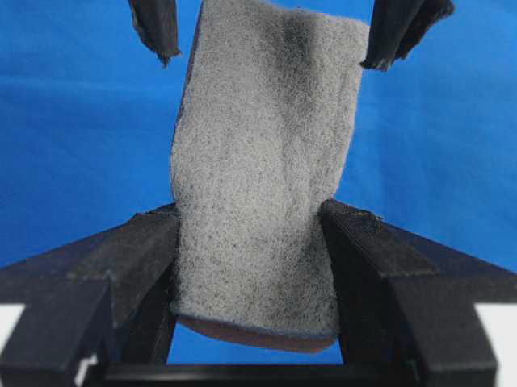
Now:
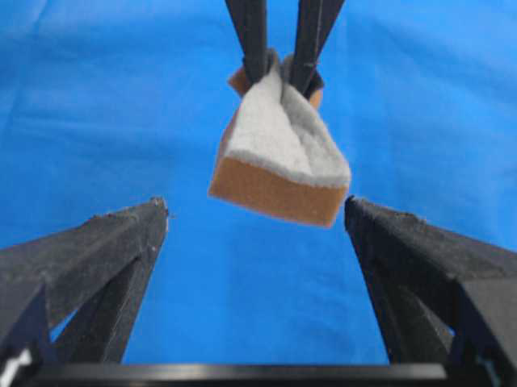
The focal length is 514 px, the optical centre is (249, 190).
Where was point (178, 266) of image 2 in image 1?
hidden
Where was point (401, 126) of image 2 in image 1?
[441, 79]
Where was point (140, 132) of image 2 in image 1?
[106, 94]
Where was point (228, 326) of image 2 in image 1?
[220, 357]
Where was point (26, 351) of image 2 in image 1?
on the gripper
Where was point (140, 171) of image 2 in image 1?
[108, 150]
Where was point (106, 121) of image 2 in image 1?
[60, 79]
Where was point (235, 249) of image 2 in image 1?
hidden
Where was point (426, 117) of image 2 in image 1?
[473, 65]
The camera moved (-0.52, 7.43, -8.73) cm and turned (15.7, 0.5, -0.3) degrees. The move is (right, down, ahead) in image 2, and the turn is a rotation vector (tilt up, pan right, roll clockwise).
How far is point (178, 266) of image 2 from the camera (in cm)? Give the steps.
Same point in image 1: hidden, so can't triangulate
Estimated depth ≈ 35.1 cm
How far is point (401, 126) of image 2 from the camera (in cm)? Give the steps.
Same point in image 1: (441, 79)
Lens distortion: small
Without the rotation = (441, 79) rotated by (-15.7, -0.5, 0.3) degrees = (432, 223)
Shift in y = 223 - 126 = 97 px
Pixels from centre = 223 - 190 = 33 px
Depth = (focal length × move down - pixels from centre × move ahead) / shift = (514 × 7.43 - 33 × (-8.73)) / 97 = (3819.02 - (-288.09)) / 97 = 4107.11 / 97 = 42.3 cm
